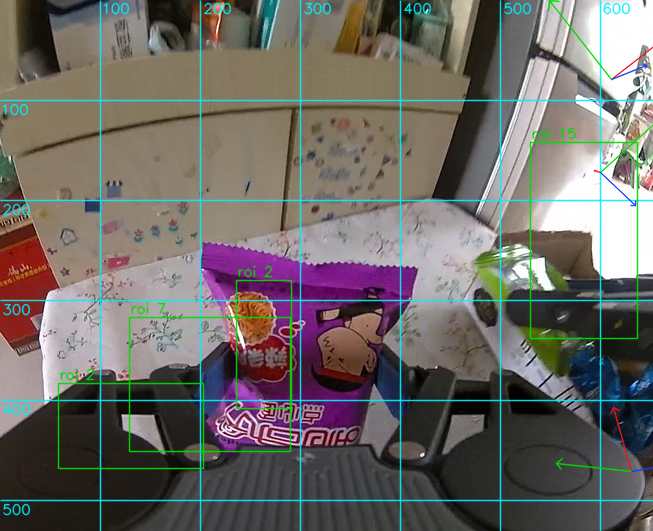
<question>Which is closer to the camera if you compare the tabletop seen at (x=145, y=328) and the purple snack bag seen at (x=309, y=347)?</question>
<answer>The purple snack bag.</answer>
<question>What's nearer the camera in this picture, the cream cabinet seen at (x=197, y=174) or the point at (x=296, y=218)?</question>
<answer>The cream cabinet seen at (x=197, y=174).</answer>
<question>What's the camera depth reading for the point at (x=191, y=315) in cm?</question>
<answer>29.5 centimeters.</answer>
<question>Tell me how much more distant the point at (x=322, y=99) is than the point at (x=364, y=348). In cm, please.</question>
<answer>19.6 centimeters.</answer>
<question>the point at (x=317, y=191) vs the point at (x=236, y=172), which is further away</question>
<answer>The point at (x=317, y=191).</answer>
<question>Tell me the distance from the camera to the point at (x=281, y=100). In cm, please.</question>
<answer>30.3 centimeters.</answer>
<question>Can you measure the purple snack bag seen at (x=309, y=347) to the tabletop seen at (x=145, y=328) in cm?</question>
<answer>21.2 centimeters.</answer>
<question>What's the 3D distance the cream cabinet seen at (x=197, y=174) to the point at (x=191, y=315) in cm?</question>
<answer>13.2 centimeters.</answer>
